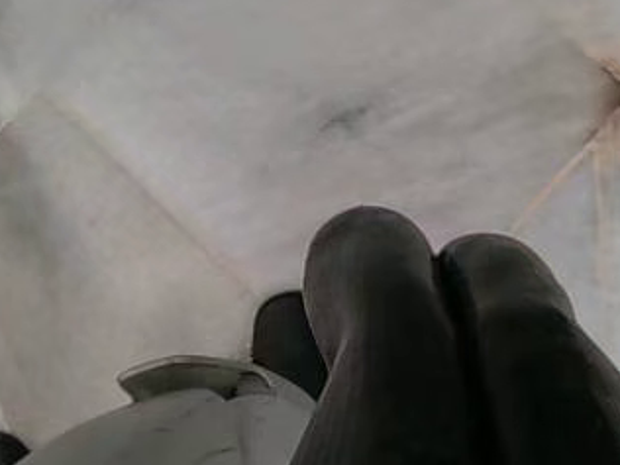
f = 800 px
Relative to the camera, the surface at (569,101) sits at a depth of 61.2 cm.
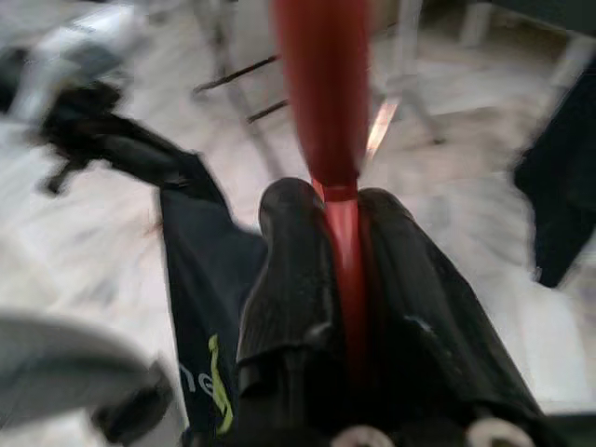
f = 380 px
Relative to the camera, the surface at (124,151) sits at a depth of 26.5 cm.
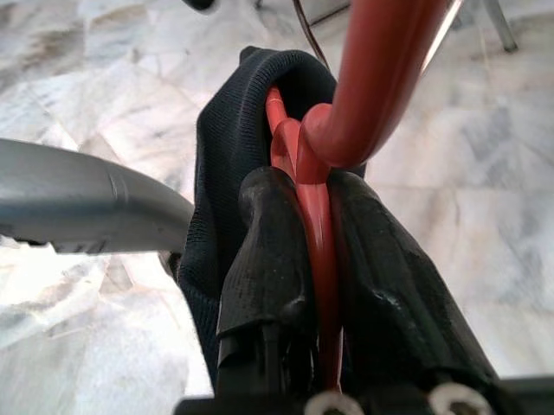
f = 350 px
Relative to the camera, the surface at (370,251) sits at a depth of 6.2 cm.
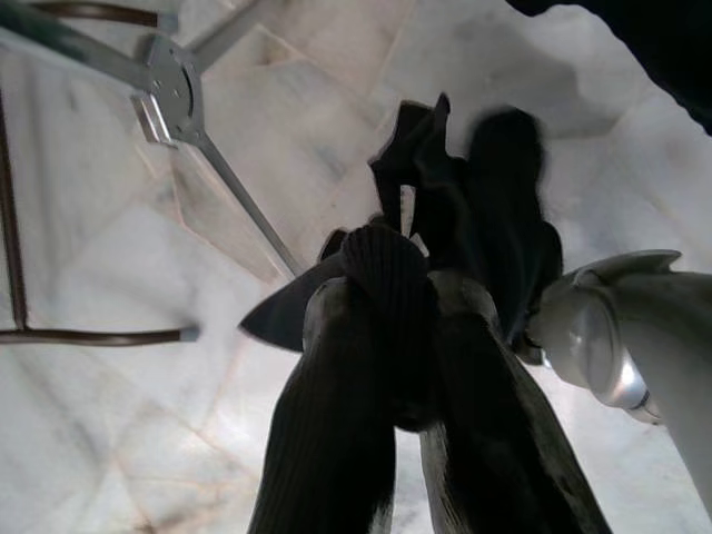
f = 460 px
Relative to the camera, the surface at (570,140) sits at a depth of 58.2 cm.
